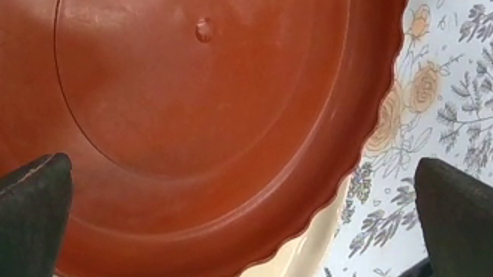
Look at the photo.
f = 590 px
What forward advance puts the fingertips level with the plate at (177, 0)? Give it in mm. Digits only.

62

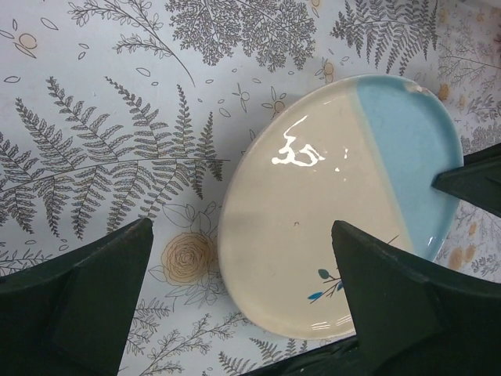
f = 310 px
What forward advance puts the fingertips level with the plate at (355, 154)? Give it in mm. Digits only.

76

